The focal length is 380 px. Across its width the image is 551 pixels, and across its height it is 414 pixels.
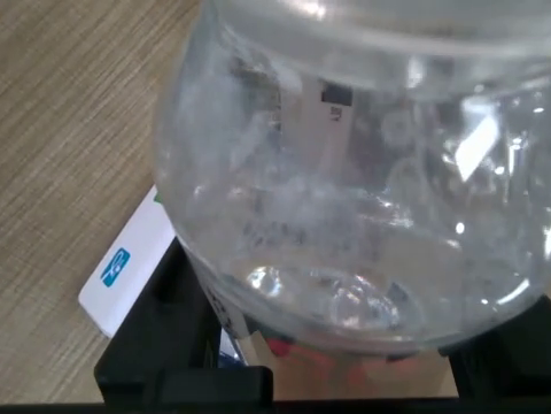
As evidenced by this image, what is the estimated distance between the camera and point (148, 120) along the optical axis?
0.20 metres

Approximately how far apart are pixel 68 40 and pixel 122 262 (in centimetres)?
10.9

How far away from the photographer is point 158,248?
170 mm

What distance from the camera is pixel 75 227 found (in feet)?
0.63

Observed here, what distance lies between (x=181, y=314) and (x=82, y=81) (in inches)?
6.11

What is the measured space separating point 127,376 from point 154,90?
0.561ft

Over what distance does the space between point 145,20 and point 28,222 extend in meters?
0.12

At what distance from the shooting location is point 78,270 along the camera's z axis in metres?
0.19

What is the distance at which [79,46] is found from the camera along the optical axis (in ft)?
0.60

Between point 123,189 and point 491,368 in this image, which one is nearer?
point 491,368

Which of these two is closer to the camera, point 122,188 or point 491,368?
point 491,368

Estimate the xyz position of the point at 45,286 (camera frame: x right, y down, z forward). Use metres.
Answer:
(-0.113, 0.039, 0.186)

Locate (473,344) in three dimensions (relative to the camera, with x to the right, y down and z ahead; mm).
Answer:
(42, 29, 77)

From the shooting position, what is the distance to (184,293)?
0.281 ft

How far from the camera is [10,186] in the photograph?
0.17m

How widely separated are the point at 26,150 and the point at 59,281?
65mm

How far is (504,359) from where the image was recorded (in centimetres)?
6.8

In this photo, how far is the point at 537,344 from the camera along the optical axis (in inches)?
2.67

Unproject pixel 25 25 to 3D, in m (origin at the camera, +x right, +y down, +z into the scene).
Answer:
(-0.113, -0.082, 0.171)

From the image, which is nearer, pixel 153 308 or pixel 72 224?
pixel 153 308

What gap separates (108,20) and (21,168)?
0.08m
